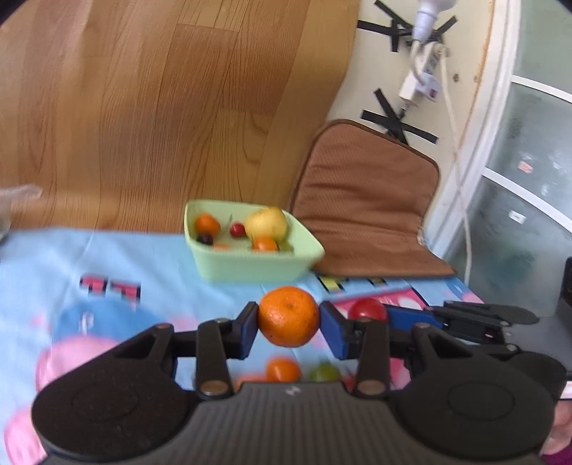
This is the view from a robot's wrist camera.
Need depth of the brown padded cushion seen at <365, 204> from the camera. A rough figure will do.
About 52 cm

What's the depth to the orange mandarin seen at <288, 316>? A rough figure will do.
About 13 cm

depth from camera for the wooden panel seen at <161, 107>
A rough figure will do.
About 31 cm

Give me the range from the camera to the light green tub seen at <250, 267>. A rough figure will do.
About 30 cm

